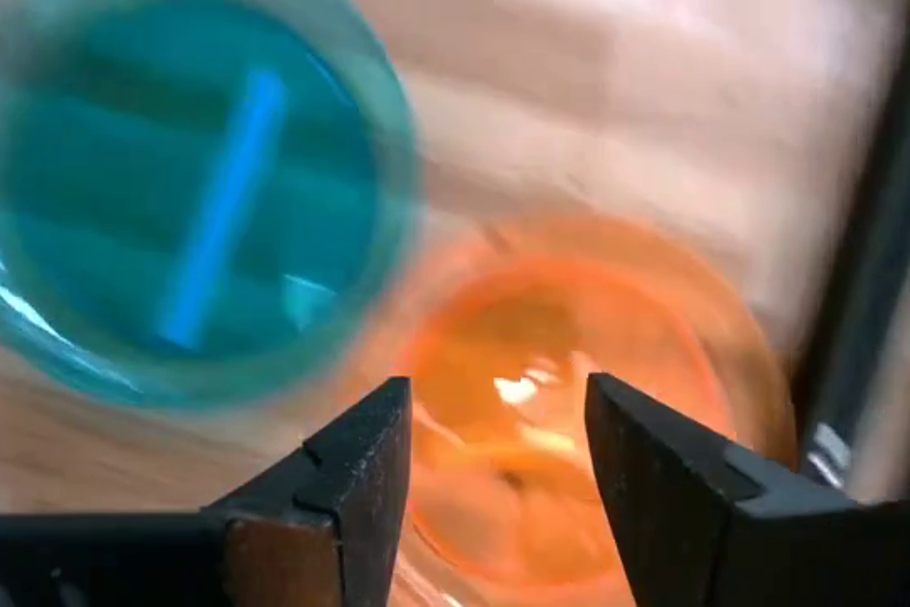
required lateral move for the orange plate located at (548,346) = right
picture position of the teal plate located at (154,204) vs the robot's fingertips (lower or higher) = higher
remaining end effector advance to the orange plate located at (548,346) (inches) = 3
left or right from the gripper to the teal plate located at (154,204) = left
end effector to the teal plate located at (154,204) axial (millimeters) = 94
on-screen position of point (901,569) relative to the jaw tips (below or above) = below
